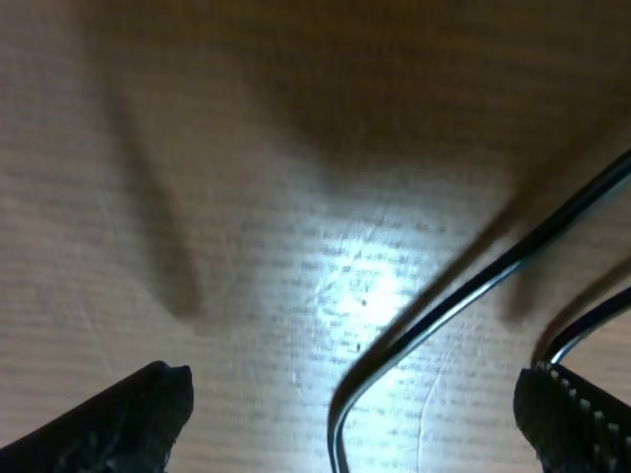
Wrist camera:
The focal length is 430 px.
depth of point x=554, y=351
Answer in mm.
104mm
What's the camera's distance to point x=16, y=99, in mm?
86mm
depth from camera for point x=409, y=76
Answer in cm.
7.7cm
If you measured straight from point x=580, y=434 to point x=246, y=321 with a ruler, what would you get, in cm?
7.6cm
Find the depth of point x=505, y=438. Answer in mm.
122mm
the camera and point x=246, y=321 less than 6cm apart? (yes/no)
No
